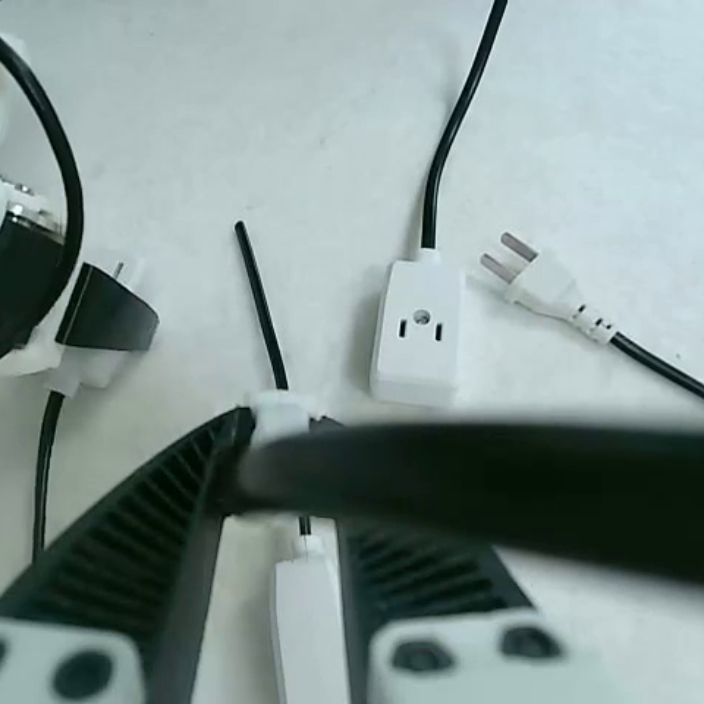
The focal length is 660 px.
In the real world, the longest dimension of the corded socket is about 51 mm.
The corded socket measures 26 mm across.
The loose plug lies at roughly 224 mm from the camera.
